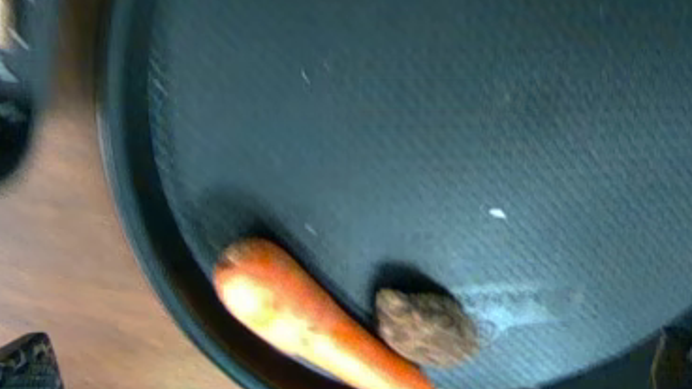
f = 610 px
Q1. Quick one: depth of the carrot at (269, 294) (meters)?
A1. 0.241m

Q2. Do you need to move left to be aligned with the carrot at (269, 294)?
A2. Yep

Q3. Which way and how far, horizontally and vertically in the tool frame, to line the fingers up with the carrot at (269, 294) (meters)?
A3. 0.035m left / 0.086m down

